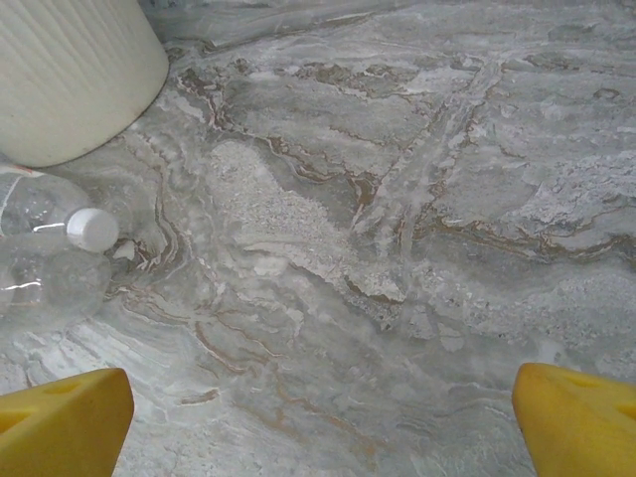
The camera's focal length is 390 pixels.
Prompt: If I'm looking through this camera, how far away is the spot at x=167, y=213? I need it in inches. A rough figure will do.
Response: I'd estimate 13 inches.

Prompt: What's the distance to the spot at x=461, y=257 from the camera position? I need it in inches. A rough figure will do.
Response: Around 9 inches.

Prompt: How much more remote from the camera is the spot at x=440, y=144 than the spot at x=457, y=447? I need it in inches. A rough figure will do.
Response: Around 4 inches, I think.

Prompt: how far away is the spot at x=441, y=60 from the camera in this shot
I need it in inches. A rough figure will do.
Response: 13 inches, roughly.

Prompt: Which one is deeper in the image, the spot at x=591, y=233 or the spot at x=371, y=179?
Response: The spot at x=371, y=179 is further away.

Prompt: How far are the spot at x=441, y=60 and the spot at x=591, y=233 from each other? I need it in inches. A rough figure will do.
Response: Just about 8 inches.

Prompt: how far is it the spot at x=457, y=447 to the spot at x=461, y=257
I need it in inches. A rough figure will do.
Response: About 4 inches, straight-line.

